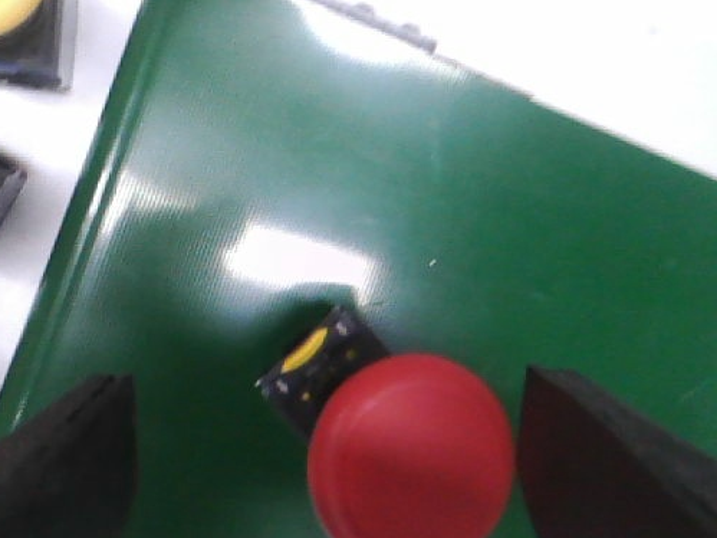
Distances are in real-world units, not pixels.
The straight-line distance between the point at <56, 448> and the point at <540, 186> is 16.0 centimetres.
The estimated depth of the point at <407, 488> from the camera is 13.5 centimetres.
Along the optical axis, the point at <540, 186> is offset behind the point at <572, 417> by 10.6 centimetres.
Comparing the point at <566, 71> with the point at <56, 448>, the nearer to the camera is the point at <56, 448>.
